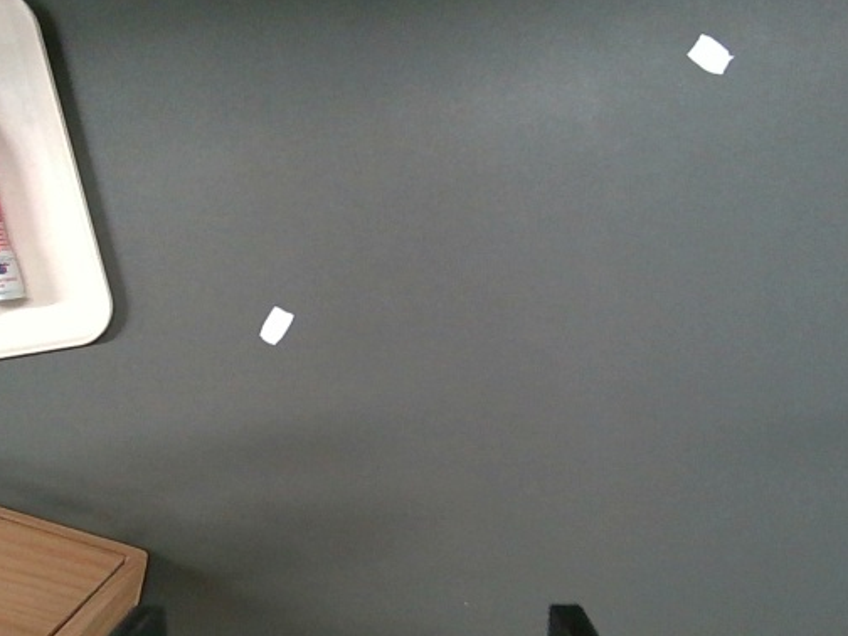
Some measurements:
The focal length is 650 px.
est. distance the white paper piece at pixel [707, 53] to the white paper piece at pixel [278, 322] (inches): 14.6
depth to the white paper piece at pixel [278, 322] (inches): 20.4
